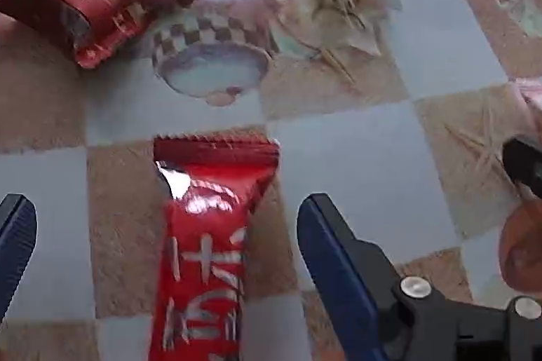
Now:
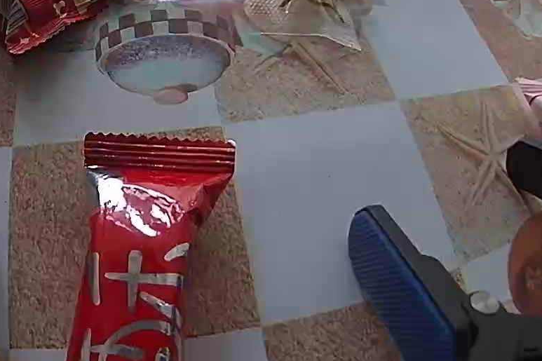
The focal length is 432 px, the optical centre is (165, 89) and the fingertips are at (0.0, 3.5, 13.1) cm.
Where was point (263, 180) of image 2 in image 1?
[298, 173]
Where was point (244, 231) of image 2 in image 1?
[285, 214]
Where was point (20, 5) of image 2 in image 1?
[85, 20]
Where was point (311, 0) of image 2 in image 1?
[338, 10]
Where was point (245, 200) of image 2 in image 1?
[286, 188]
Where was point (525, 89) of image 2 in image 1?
[522, 88]
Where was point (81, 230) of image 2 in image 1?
[153, 217]
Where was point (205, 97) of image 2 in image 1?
[250, 99]
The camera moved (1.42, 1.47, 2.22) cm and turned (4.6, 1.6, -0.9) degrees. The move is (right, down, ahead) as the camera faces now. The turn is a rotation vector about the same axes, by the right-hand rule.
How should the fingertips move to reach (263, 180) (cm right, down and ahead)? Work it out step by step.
In image 1: (298, 173)
Lens distortion: small
Corrected for the turn = (298, 173) rotated by (-4.6, -1.6, 0.9) degrees = (286, 211)
Shift in y = 211 - 180 = 31 px
Pixels from centre = 211 - 89 = 122 px
Depth = (focal length × move down - pixels from centre × move ahead) / shift = (432 × 1.47 - 122 × 2.22) / 31 = (635.04 - 270.84) / 31 = 364.2 / 31 = 11.7 cm
Right of the camera = (x - centre x) × depth / focal length = (263 - 165) × 11.7 / 432 = 2.7 cm
Down from the camera = (y - centre y) × depth / focal length = (180 - 89) × 11.7 / 432 = 2.5 cm
From the fingertips = (right, down, depth) - fingertips = (2.7, 2.5, 11.7) - (0.0, 3.5, 13.1) = (2.7, -1.0, -1.4) cm
Between the fingers? maybe
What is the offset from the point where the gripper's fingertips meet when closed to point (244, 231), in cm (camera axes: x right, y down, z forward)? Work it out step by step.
In image 1: (285, 214)
Lens distortion: too large to triangulate
Depth ≈ 11.2 cm
Right of the camera ≈ 2.1 cm
Down from the camera ≈ 3.9 cm
From the fingertips = (right, down, depth) - fingertips = (2.1, 3.9, 11.2) - (0.0, 3.5, 13.1) = (2.1, 0.4, -1.9) cm
Between the fingers? maybe
